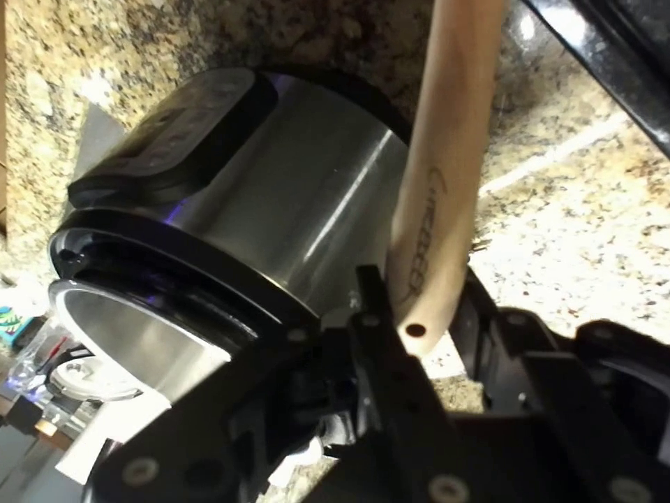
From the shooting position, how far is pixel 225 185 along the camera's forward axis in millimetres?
268

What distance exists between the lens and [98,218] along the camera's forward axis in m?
0.265

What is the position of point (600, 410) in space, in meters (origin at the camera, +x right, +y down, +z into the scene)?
(0.046, 0.027, 0.089)

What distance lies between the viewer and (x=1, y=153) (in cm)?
115.0

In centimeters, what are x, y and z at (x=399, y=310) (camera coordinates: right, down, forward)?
(1.9, 1.7, 15.0)

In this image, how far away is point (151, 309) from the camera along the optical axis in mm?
248

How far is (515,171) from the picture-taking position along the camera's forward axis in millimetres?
360

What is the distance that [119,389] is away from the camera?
4.105 ft

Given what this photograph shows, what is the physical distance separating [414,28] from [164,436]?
11.46 inches

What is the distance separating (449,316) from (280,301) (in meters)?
0.112

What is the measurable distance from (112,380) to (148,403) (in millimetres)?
168

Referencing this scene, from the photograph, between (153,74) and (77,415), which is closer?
(153,74)

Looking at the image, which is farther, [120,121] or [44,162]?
[44,162]

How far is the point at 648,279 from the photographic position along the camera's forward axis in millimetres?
379

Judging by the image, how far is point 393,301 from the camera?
151 mm

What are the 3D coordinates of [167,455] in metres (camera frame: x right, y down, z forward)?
(-0.028, 0.034, 0.084)

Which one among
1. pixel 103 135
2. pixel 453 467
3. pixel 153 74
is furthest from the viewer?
pixel 103 135

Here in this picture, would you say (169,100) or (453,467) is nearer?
(453,467)

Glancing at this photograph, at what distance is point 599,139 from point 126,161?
27.7 centimetres

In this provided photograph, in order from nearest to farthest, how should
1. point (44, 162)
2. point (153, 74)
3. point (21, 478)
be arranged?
point (153, 74)
point (44, 162)
point (21, 478)

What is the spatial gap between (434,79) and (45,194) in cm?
76.1

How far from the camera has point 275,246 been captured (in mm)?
259

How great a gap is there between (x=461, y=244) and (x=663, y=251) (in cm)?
28.2
